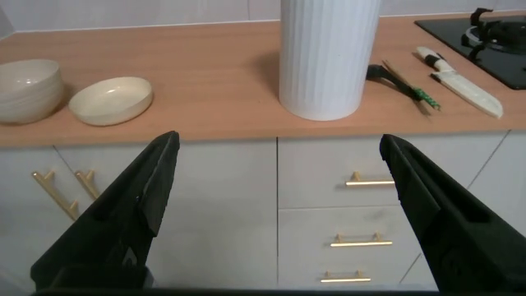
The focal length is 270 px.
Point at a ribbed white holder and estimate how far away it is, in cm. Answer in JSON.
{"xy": [329, 53], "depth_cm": 35.0}
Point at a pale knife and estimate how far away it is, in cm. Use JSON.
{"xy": [460, 80], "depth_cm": 46.8}
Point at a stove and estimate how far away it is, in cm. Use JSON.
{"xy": [485, 41], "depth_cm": 60.5}
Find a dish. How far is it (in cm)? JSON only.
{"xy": [111, 99], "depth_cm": 46.7}
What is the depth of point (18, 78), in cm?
49.5
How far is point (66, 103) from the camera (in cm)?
47.3
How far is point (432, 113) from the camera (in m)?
0.421
